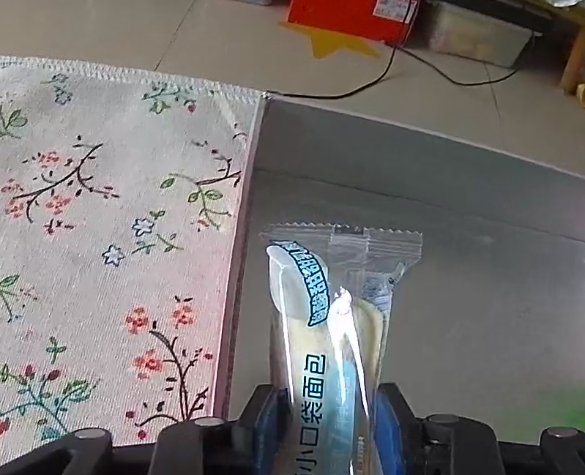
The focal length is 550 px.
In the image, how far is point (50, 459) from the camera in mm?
83

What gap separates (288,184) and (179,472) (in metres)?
0.182

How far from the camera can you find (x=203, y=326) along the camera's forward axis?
20.4cm

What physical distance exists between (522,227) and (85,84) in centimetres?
24.6

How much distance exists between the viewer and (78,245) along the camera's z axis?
214 mm

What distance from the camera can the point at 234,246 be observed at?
173 millimetres

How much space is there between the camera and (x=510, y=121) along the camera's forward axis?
911mm

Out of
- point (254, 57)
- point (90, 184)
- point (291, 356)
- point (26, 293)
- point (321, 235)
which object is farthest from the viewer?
point (254, 57)

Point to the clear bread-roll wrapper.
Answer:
[330, 358]

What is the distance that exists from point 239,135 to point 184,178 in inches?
1.59

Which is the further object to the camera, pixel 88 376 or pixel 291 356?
pixel 88 376

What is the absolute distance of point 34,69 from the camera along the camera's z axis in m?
0.269

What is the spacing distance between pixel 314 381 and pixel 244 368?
0.058 m

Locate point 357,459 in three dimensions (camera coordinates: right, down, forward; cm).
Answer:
(1.7, 5.8, 13.4)

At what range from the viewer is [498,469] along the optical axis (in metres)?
0.077

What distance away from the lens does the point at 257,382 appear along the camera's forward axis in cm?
19.4

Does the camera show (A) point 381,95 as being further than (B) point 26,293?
Yes

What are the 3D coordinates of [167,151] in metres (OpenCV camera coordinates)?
(-0.060, -0.041, 0.254)
